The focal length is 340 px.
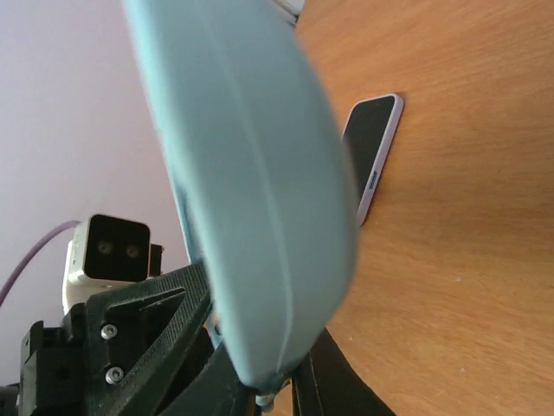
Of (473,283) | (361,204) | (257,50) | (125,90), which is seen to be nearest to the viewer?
(257,50)

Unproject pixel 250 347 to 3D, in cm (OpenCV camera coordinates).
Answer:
(-0.5, 3.0, 7.3)

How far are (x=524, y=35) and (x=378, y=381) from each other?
0.30 meters

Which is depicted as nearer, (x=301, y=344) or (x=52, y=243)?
(x=301, y=344)

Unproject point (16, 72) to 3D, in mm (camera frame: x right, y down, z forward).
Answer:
(-411, -212, 537)

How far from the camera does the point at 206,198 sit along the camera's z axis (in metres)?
0.06

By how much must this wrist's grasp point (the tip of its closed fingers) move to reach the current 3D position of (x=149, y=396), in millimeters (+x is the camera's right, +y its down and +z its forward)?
(-52, 44, 42)

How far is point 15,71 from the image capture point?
1.756 feet

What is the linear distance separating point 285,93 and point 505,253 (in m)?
0.23

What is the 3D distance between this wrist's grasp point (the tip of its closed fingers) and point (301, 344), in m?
0.02

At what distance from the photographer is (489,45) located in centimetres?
29.2

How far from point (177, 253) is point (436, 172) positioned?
20.44 inches

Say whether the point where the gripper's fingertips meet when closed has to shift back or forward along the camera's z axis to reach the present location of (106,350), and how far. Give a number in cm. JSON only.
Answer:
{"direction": "forward", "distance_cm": 5.7}

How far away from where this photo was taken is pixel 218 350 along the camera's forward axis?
69mm

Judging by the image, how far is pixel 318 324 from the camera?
0.252 ft

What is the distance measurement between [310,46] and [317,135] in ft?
2.00

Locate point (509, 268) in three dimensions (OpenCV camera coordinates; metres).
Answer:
(0.155, 0.041, 0.222)

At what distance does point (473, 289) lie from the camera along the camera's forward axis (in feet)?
0.78

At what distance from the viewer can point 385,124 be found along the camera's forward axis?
354 millimetres

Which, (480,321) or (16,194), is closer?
(480,321)

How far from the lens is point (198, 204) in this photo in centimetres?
6.3

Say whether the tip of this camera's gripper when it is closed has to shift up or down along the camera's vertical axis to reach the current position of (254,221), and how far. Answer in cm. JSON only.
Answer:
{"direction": "up", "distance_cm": 3.1}

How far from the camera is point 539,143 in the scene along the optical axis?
232 mm

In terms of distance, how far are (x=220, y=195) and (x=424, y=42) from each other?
384mm

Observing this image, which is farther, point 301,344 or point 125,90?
point 125,90

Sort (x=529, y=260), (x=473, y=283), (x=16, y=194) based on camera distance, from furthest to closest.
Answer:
(x=16, y=194)
(x=473, y=283)
(x=529, y=260)
